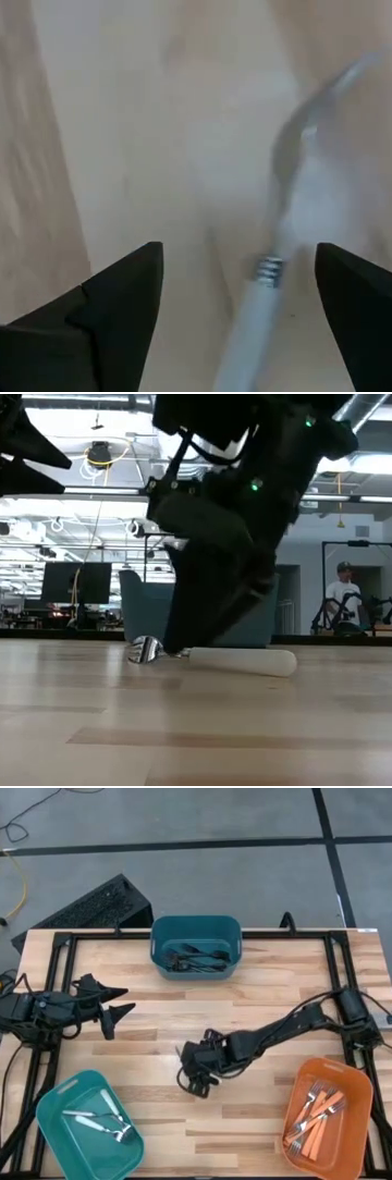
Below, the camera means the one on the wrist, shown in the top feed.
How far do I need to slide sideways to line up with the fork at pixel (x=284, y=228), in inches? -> 0.6in to the right
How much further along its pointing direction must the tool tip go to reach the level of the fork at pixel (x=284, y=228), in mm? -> Approx. 16mm
